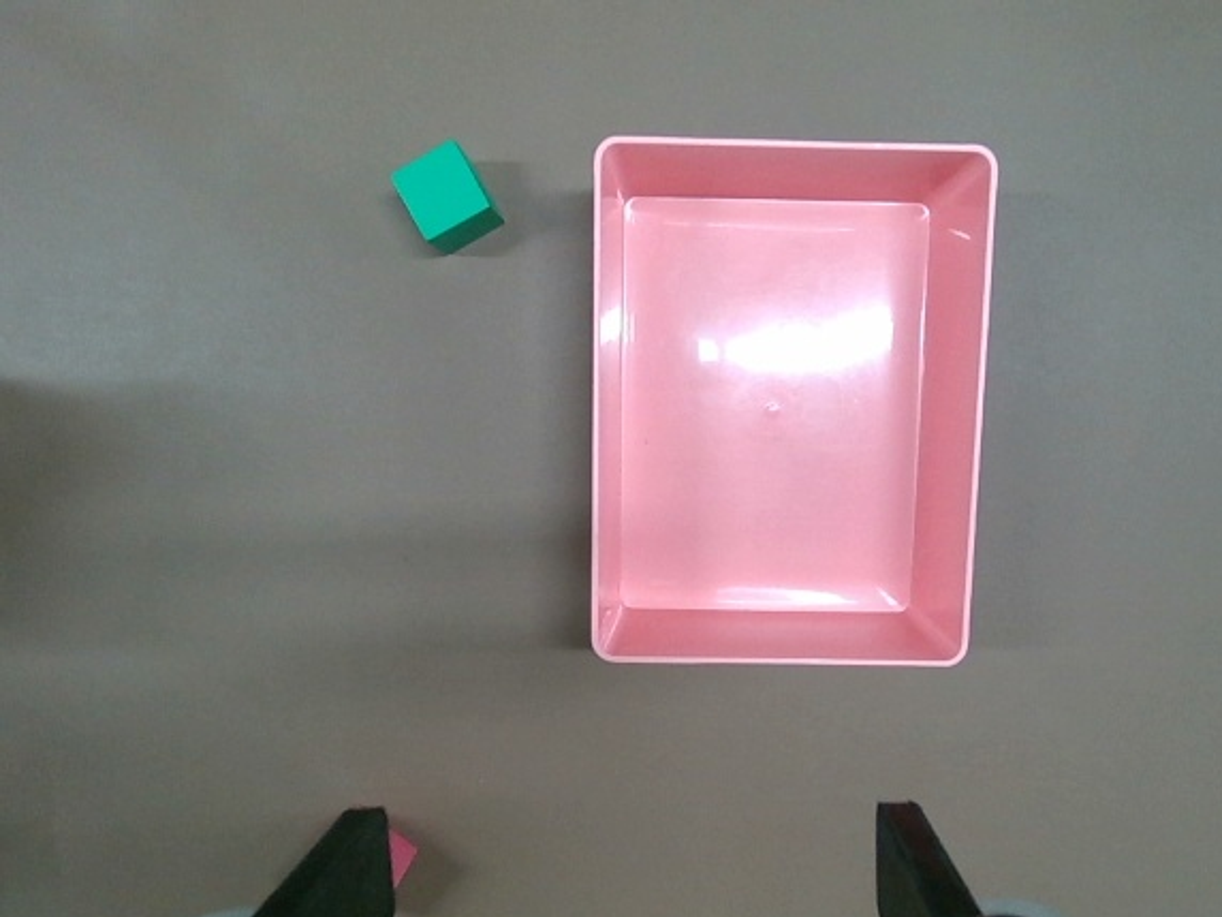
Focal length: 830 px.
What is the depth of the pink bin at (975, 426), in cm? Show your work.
Physical size ≈ 32.4 cm
Opposite edges: (782, 664), (796, 144)
Size in the image = √((796 - 782)² + (664 - 144)²) = 520 px
Depth = focal length × physical size / size in the image = 830 × 32.4 / 520 = 51.7 cm
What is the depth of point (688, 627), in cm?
58.9
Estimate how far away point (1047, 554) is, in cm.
62.2
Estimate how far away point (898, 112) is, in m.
0.577
